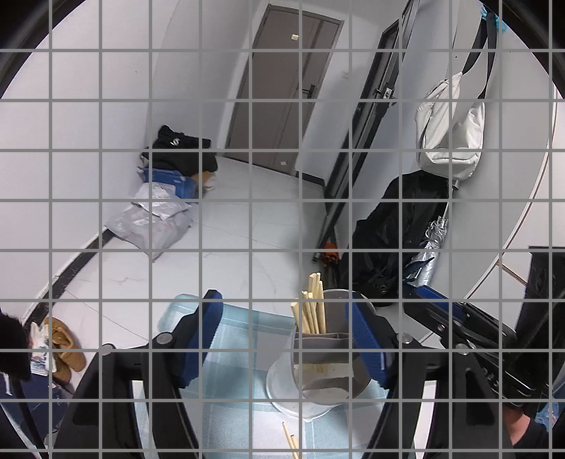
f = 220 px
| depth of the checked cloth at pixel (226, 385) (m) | 0.259 |
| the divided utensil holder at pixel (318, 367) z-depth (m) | 0.244 |
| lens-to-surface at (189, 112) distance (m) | 1.370 |
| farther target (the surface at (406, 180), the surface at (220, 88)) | surface at (220, 88) |
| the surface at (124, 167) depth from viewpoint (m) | 0.870 |
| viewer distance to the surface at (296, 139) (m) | 2.273 |
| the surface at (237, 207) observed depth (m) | 1.546 |
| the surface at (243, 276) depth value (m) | 1.034 |
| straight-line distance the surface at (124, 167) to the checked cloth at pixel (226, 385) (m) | 1.129 |
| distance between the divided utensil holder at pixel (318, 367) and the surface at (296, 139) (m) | 2.418 |
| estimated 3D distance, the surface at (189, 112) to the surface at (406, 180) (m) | 1.599 |
